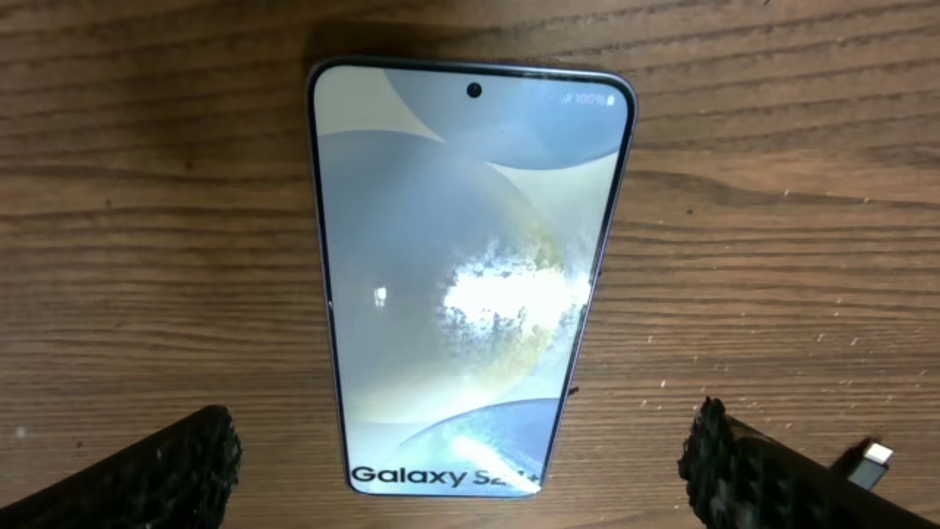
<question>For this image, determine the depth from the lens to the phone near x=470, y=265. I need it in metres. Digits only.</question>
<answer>0.131</answer>
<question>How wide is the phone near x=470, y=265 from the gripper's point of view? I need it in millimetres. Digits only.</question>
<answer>77</answer>
